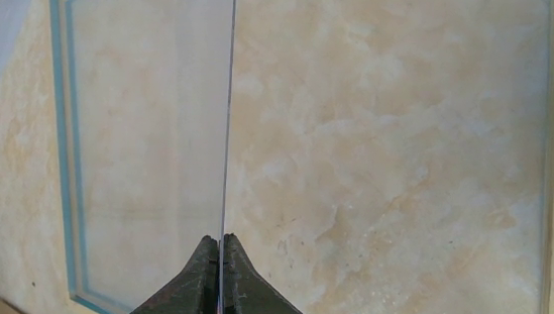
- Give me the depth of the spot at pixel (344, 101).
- 24.7 cm
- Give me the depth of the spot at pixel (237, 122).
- 29.6 cm
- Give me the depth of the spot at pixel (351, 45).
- 24.3 cm
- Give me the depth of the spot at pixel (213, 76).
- 30.8 cm
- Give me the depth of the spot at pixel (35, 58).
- 48.6 cm
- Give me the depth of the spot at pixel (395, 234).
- 23.1 cm
